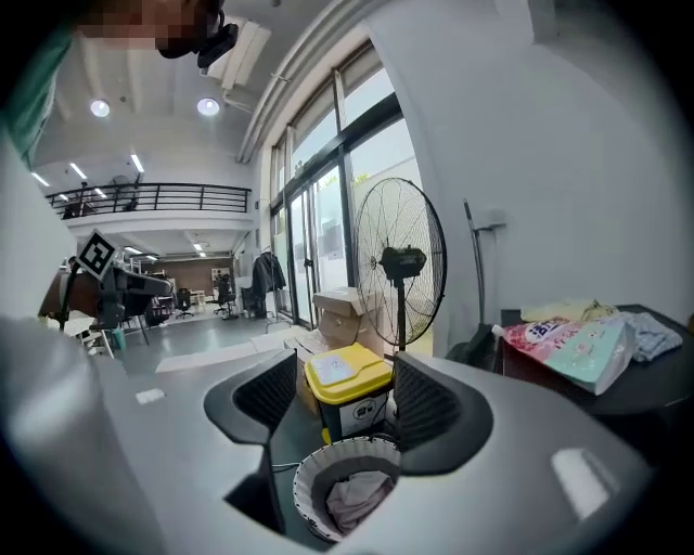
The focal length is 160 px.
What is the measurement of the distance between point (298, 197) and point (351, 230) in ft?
4.958

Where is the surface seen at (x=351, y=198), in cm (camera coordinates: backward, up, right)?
(-175.7, 80.7, 8.4)

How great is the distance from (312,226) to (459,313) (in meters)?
2.131

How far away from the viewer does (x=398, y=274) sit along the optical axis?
2.574 feet

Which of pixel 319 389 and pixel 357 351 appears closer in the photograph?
pixel 319 389

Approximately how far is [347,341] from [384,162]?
1.682m

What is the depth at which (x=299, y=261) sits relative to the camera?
275.9cm

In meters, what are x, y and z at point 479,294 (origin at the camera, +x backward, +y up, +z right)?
(-0.700, -0.122, 0.695)

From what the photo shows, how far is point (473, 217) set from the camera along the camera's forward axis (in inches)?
27.88

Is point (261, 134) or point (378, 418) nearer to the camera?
point (378, 418)

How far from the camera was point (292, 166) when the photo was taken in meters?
2.883

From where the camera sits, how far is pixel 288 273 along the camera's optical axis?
2.978 meters

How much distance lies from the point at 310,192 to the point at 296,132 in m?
1.742

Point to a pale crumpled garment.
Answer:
(352, 498)

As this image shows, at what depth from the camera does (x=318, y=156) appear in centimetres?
202.7

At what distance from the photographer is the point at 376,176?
152.4 cm

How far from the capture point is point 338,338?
1.246 metres

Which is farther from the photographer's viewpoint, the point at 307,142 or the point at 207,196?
the point at 207,196
